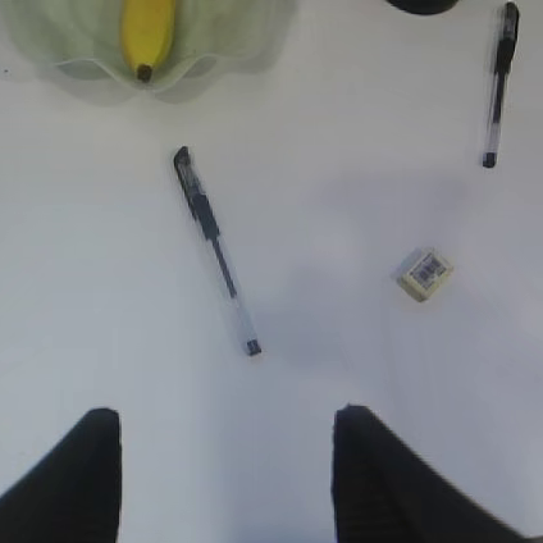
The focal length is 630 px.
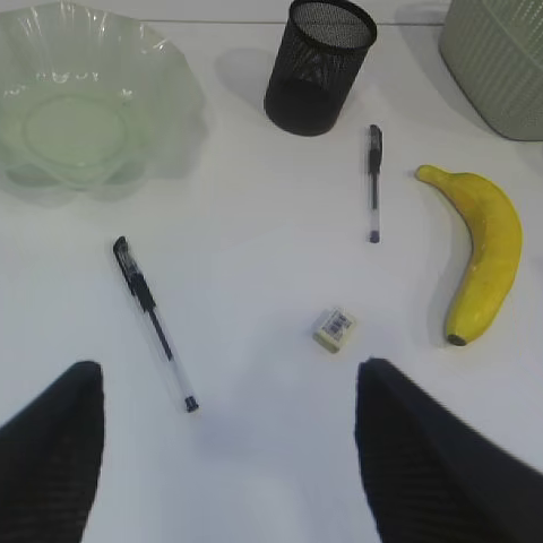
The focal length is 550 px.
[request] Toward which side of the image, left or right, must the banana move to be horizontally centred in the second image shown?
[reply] Left.
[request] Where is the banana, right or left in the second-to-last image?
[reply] Left.
